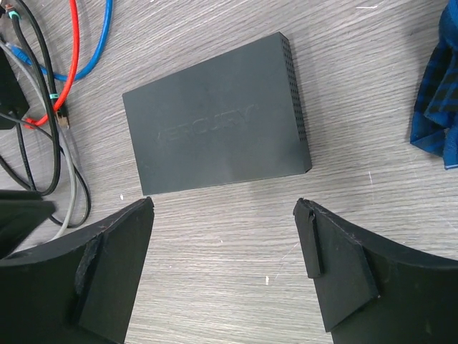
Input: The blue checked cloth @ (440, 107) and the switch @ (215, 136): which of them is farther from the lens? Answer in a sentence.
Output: Between the blue checked cloth @ (440, 107) and the switch @ (215, 136), the one lying at greater depth is the switch.
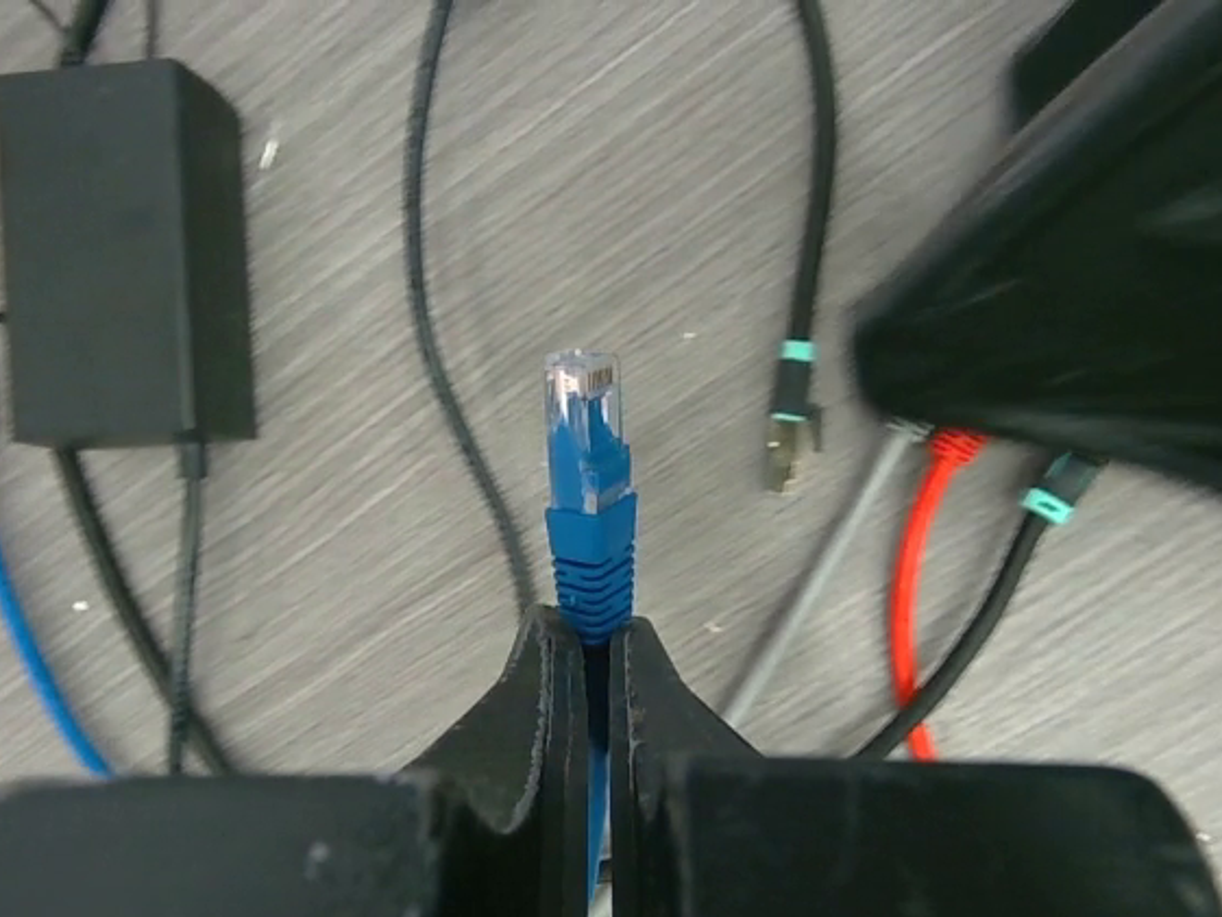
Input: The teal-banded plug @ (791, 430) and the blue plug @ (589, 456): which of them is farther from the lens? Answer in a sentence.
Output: Between the teal-banded plug @ (791, 430) and the blue plug @ (589, 456), the one lying at greater depth is the teal-banded plug.
